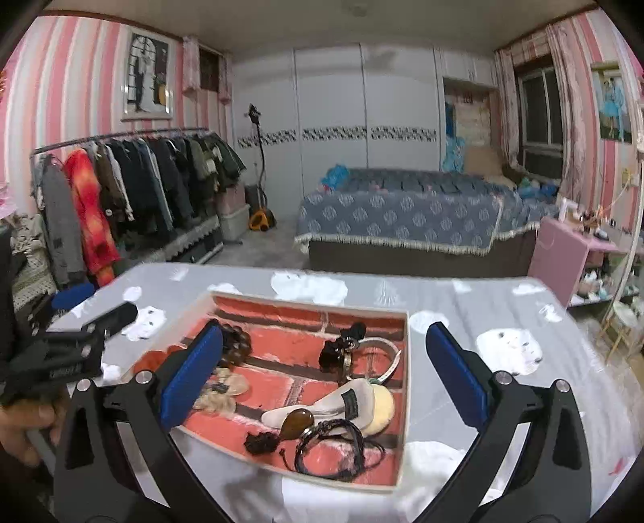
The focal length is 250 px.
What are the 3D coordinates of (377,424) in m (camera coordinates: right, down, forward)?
(0.049, 0.147, 0.177)

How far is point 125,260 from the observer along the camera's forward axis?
55.18 inches

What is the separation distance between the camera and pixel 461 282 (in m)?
0.42

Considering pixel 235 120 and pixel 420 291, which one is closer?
pixel 420 291

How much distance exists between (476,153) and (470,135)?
0.28 m

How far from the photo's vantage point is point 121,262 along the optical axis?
1.32 m

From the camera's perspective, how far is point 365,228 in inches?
57.00

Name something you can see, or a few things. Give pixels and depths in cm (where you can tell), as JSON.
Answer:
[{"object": "grey cloth-covered table", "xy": [503, 306], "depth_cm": 33.3}, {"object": "shallow tray", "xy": [405, 362], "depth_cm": 25.0}, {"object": "white bangle", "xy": [382, 346]}]

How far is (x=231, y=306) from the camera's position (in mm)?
402

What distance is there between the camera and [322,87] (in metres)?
2.79

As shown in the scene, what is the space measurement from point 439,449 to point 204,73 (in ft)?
12.37

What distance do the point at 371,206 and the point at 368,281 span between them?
1013 millimetres

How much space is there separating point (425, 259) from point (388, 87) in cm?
255.9

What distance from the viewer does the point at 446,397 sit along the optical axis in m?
0.22

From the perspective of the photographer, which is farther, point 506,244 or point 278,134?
point 278,134

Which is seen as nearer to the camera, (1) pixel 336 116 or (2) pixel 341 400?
(2) pixel 341 400

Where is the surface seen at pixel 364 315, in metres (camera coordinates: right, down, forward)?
(0.060, 0.083, 0.340)

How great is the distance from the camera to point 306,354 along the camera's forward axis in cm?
30.6
